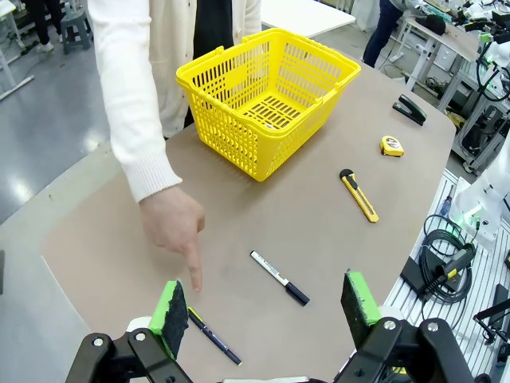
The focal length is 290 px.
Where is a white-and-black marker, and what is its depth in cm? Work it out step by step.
Location: (291, 289)
Opposite edges: (251, 252), (306, 302)
Size in the image = √((306 - 251)² + (302 - 252)²) = 74 px
True size ≈ 13.6 cm
Depth = focal length · true size / size in the image = 290 · 13.6 / 74 = 53.3 cm
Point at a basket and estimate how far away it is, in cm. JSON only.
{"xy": [260, 95], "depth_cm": 76.4}
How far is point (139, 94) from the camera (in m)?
0.403
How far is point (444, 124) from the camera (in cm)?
84.7
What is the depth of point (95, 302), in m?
0.437
